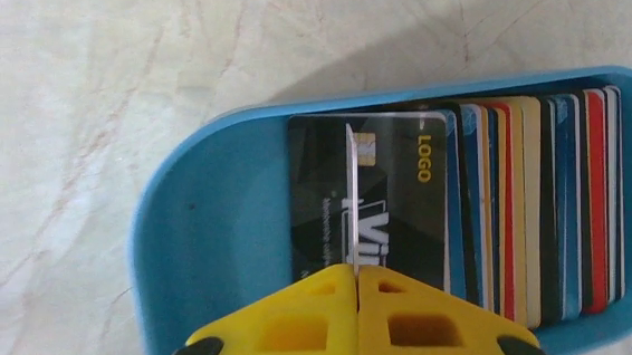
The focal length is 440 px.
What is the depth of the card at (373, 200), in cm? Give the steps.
Physical size ≈ 5.1 cm
Edges: (291, 201), (446, 200)
Size in pixels = √((446 - 291)² + (201 - 200)²) = 155 px
Depth = focal length × physical size / size in pixels = 440 × 5.1 / 155 = 14.5 cm
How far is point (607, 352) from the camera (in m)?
0.220
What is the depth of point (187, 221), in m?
0.149
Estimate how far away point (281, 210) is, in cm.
15.9
